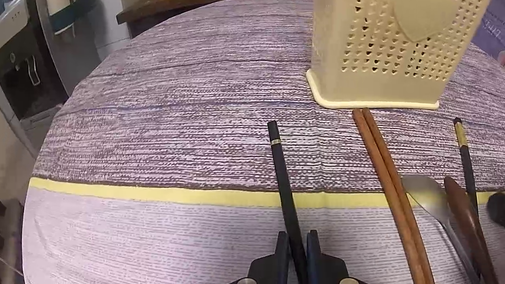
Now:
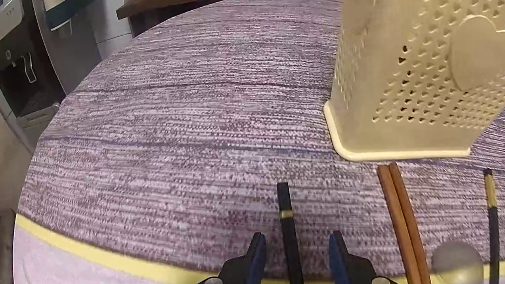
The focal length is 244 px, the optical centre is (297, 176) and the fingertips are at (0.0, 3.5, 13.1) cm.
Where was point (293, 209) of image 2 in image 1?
[281, 140]
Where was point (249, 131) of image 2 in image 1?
[245, 91]
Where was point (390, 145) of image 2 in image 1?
[362, 96]
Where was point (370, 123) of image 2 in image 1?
[340, 73]
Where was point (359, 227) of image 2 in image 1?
[337, 153]
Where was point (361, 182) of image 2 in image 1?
[338, 123]
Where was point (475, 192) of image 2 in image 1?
[445, 135]
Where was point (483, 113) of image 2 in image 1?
[441, 65]
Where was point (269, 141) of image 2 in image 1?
[261, 97]
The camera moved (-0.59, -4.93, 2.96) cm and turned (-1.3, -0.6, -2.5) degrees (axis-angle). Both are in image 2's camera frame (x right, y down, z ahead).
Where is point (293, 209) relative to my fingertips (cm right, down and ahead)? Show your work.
In image 1: (281, 140)
Lens distortion: small
Without the rotation = (281, 140) rotated by (1.3, 0.6, 2.5) degrees = (285, 134)
Parallax in y = 134 − 209 = -75 px
Pixels from centre = 134 − 176 = -42 px
Depth = (focal length × move down − pixels from centre × move ahead) / parallax = (244 × (-4.93) − (-42) × 2.96) / (-75) = (-1202.92 − (-124.32)) / (-75) = -1078.6 / (-75) = 14.4 cm
Right of the camera = (x − centre x) × depth / focal length = (293 − 297) × 14.4 / 244 = -0.2 cm
Down from the camera = (y − centre y) × depth / focal length = (209 − 176) × 14.4 / 244 = 1.9 cm
Offset = (right, down, depth) − fingertips = (-0.2, 1.9, 14.4) − (0.0, 3.5, 13.1) = (-0.2, -1.6, 1.3) cm
Is that point where the fingertips would close? no
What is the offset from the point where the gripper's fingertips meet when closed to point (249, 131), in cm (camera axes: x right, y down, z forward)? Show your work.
In image 1: (245, 91)
Lens distortion: too large to triangulate
Depth ≈ 17.4 cm
Right of the camera = (x − centre x) × depth / focal length = (249 − 297) × 17.4 / 244 = -3.4 cm
Down from the camera = (y − centre y) × depth / focal length = (131 − 176) × 17.4 / 244 = -3.2 cm
Offset = (right, down, depth) − fingertips = (-3.4, -3.2, 17.4) − (0.0, 3.5, 13.1) = (-3.4, -6.7, 4.3) cm
Is that point where the fingertips would close? no
